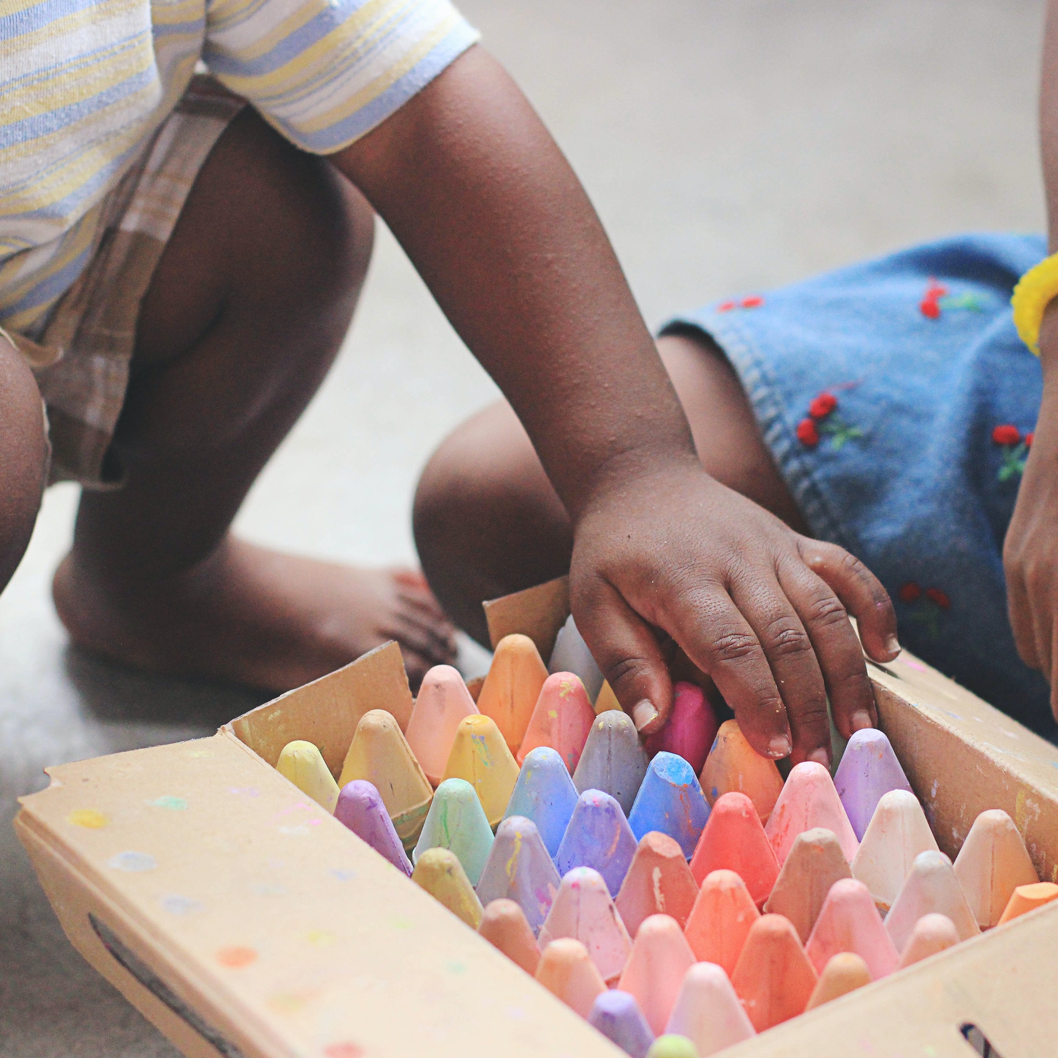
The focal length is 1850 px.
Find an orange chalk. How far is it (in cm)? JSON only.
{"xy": [389, 772], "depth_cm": 56.4}
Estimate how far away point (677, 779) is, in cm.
54.9
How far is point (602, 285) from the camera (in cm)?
64.6
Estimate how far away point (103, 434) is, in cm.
68.6
